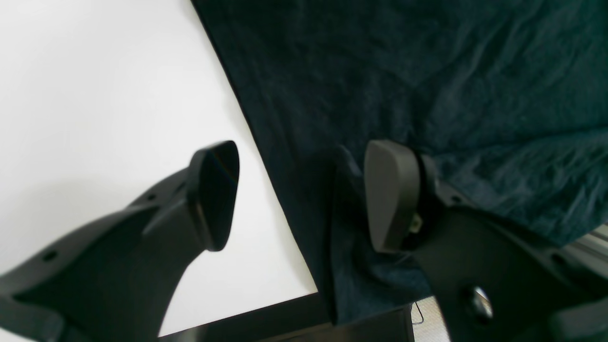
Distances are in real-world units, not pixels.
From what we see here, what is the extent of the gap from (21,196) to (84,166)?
5.8 cm

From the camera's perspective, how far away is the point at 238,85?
187 mm

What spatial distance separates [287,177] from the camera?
0.204 m

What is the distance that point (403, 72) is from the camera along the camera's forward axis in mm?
202

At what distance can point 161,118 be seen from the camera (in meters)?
0.192

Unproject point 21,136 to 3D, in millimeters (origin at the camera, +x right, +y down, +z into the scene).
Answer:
(-220, -29, 193)

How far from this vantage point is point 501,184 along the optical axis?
206mm

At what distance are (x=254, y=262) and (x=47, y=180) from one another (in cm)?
17.3

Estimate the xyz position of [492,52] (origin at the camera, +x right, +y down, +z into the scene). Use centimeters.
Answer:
(15.2, -10.0, 21.2)

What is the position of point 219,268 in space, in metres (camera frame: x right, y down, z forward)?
(-0.074, 0.079, 0.214)

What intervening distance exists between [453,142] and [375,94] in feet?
0.231

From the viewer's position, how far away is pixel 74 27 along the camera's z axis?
7.12 inches

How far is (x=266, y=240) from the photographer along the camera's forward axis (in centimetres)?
21.2

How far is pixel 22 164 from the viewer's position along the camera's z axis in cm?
19.6

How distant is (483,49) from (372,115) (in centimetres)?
10.8

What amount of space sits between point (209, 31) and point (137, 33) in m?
0.053

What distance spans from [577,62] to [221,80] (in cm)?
30.8

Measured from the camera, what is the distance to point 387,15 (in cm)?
18.6
